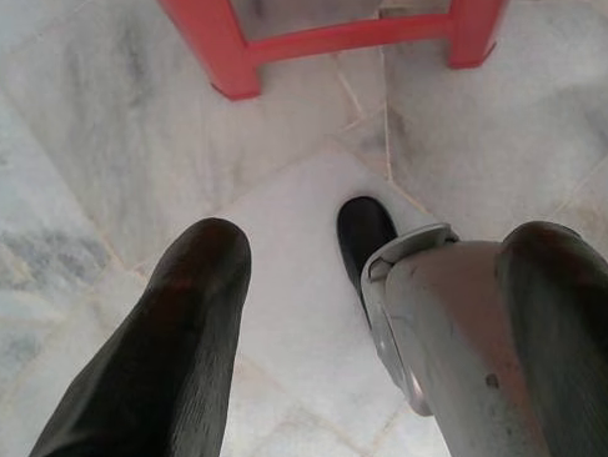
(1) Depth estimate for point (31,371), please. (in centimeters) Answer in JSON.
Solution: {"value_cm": 68.9}
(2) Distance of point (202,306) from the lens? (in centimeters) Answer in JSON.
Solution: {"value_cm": 7.4}
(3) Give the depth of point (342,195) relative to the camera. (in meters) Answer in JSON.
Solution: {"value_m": 0.624}
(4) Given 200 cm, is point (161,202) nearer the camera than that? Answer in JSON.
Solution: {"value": true}
